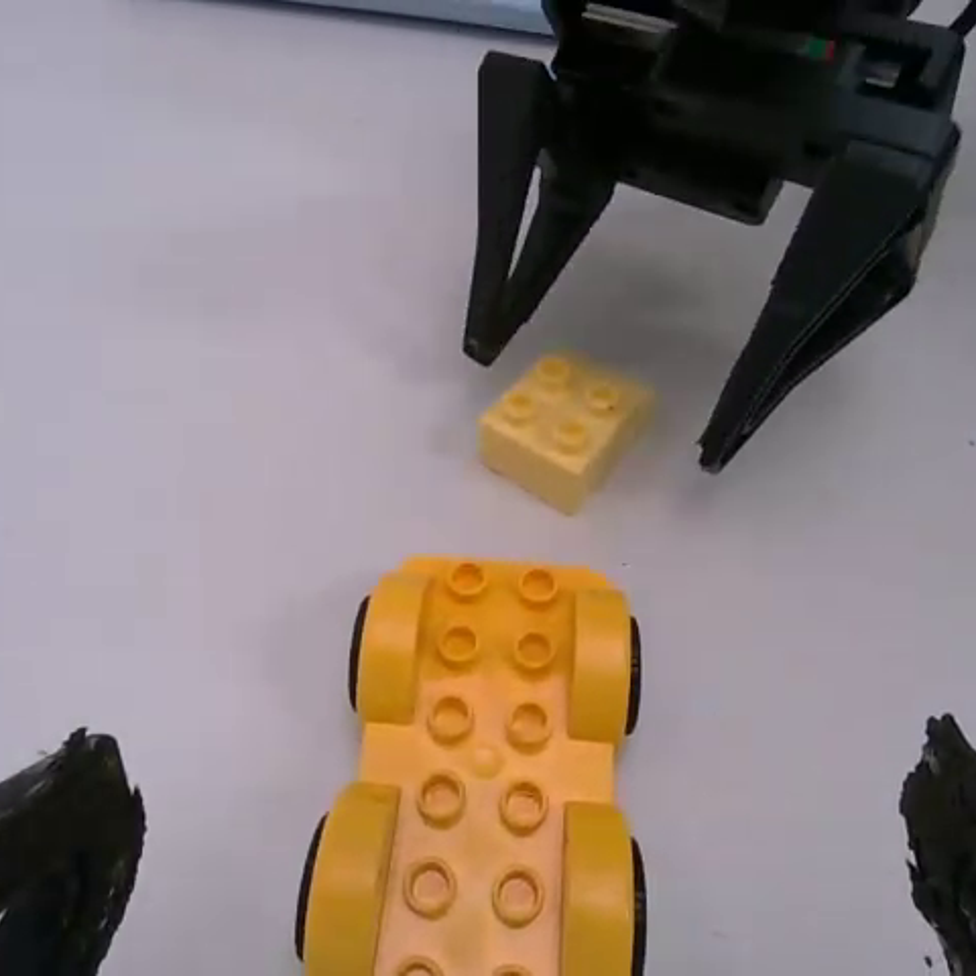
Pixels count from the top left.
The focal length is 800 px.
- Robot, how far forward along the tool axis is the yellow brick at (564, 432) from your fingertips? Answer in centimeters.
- 12.5 cm
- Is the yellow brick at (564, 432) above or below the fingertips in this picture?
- above
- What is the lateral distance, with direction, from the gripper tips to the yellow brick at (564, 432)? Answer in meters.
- 0.014 m to the right
